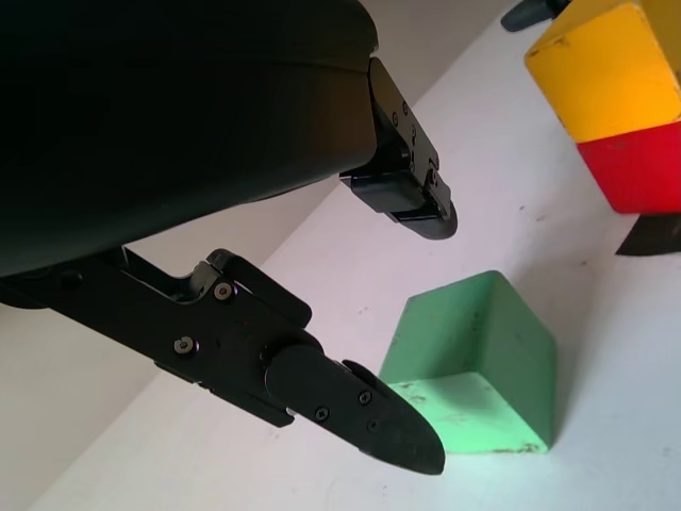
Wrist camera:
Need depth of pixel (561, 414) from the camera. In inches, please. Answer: 6.6 inches
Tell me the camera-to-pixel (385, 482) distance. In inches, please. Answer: 7.8 inches
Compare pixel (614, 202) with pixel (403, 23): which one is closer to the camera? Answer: pixel (614, 202)
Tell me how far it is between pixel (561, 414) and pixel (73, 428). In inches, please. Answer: 24.5 inches
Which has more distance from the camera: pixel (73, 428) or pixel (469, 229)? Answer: pixel (73, 428)
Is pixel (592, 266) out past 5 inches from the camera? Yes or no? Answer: yes
